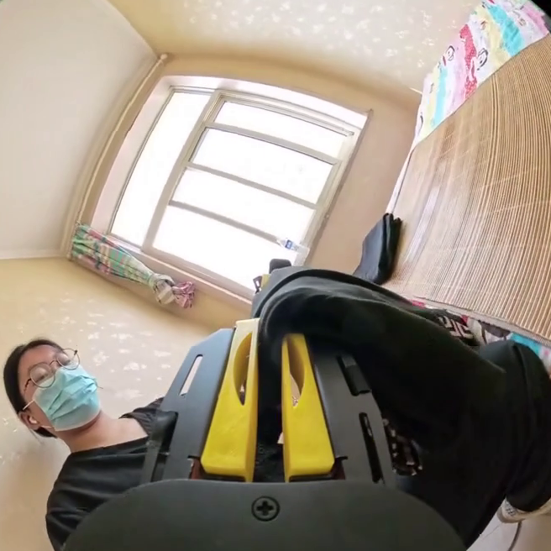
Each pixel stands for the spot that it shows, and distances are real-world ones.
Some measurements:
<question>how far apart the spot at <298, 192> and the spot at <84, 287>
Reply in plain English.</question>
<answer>It's about 2.10 metres.</answer>
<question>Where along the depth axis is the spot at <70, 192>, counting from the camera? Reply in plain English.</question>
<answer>It's roughly 1.92 metres from the lens.</answer>
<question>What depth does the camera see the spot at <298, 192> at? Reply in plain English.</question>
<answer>2.15 metres, roughly.</answer>
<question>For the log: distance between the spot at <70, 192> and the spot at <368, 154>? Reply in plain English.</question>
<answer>It comes to 2.96 metres.</answer>
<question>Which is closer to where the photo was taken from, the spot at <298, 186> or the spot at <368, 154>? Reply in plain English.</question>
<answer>That's the spot at <368, 154>.</answer>
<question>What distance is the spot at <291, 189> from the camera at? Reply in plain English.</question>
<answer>2.16 metres, roughly.</answer>
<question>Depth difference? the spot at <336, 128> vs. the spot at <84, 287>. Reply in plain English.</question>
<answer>Close to 0.47 metres.</answer>
